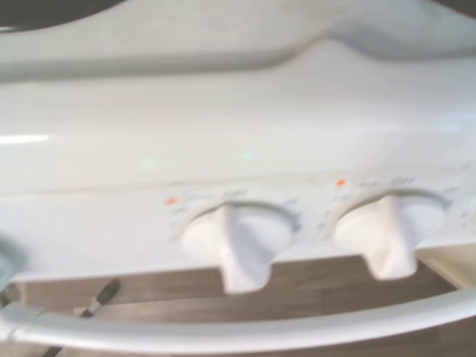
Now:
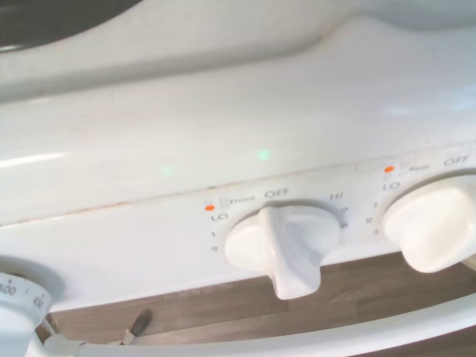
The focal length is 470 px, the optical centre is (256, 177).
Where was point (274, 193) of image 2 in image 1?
[233, 193]
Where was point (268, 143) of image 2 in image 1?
[228, 149]
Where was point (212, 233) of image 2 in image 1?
[171, 225]
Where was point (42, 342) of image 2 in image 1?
[2, 308]
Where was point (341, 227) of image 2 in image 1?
[294, 230]
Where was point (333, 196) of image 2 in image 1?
[288, 201]
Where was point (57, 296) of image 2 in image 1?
[18, 267]
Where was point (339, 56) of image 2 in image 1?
[302, 76]
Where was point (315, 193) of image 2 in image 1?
[271, 198]
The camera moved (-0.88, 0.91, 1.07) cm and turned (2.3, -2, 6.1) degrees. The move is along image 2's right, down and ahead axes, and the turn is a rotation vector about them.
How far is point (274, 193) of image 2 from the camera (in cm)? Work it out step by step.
Match in image 1: (233, 193)
Lens distortion: small
Without the rotation = (233, 193) rotated by (-2.3, 2, -6.1) degrees = (252, 213)
Disparity in x = 252 − 274 = -22 px
Pixels from centre = 252 − 256 = -4 px
Depth = (focal length × move right − pixels from centre × move ahead) ÷ disparity = (470 × (-0.88) − (-4) × 1.07) ÷ (-22) = (-413.6 − (-4.28)) ÷ (-22) = -409.32 ÷ (-22) = 18.6 cm
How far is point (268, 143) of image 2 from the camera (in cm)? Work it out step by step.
Match in image 1: (228, 149)
Lens distortion: small
Without the rotation = (228, 149) rotated by (-2.3, 2, -6.1) degrees = (243, 170)
Disparity in y = 170 − 143 = 27 px
Pixels from centre = 170 − 177 = -7 px
Depth = (focal length × move down − pixels from centre × move ahead) ÷ disparity = (470 × 0.91 − (-7) × 1.07) ÷ 27 = (427.7 − (-7.49)) ÷ 27 = 435.19 ÷ 27 = 16.1 cm
